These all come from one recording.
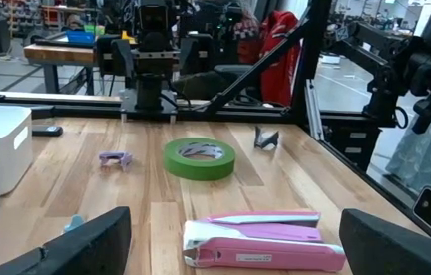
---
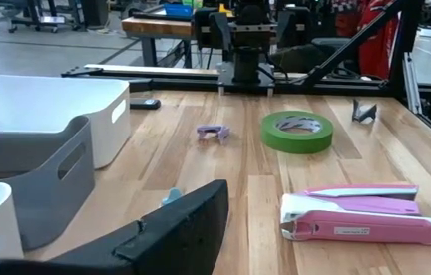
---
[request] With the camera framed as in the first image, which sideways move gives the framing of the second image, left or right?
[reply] left
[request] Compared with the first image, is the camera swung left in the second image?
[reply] yes
